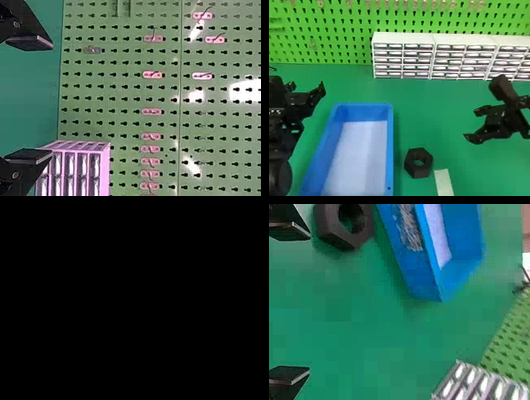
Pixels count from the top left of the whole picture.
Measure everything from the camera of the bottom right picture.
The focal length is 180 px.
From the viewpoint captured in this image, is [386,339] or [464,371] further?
[464,371]

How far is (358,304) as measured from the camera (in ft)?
1.186

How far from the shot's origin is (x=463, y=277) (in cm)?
43.2

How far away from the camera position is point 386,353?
42.5cm

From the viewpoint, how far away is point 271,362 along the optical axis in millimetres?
266

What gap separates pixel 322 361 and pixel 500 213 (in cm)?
92.0

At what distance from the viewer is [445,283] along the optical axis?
427 mm

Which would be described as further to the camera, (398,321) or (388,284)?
(398,321)

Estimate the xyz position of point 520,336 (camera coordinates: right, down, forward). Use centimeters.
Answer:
(57.4, 16.5, 84.2)

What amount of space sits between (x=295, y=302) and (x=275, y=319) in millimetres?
38

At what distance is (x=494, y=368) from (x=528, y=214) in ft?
6.982

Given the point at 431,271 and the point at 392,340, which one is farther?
the point at 392,340

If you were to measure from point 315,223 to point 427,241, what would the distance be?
197 mm

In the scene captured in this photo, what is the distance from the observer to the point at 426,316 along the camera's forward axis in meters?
0.518

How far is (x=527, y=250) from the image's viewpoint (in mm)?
2174

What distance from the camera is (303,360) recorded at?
0.298 metres

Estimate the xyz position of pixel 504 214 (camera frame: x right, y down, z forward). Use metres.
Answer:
(0.491, -0.412, 0.836)
